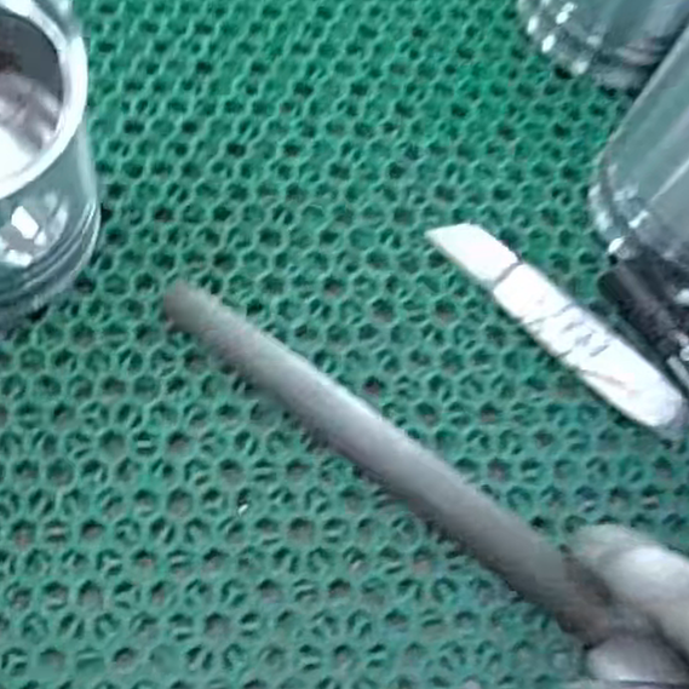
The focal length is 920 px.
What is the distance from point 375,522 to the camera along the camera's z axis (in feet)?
1.05

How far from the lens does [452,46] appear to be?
410 mm

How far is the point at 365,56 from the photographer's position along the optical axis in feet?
1.32

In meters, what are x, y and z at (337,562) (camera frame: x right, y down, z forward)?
(-0.003, 0.074, 0.312)

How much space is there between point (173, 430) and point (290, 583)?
2.60 inches

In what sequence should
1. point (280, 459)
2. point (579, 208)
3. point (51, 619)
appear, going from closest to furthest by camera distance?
point (51, 619) < point (280, 459) < point (579, 208)

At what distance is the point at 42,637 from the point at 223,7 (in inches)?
10.64

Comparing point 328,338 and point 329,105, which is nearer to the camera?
point 328,338

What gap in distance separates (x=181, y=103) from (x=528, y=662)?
0.25 meters

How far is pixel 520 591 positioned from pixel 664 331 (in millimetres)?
109

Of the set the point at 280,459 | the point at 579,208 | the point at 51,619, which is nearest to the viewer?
the point at 51,619

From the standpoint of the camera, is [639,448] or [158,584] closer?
[158,584]

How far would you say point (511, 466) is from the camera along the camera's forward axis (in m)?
0.34

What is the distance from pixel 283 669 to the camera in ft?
0.96

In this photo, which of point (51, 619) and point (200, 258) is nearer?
point (51, 619)

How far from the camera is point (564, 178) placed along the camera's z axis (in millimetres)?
391

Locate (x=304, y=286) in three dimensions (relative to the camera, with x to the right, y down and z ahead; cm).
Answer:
(-1.6, -2.2, 35.1)

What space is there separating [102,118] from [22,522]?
169mm

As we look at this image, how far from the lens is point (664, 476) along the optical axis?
1.127 feet

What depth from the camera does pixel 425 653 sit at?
12.03 inches

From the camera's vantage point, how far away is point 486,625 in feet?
1.03

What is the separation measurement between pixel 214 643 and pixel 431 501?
0.09m

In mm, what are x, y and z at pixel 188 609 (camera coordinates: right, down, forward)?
(-51, 88, 296)
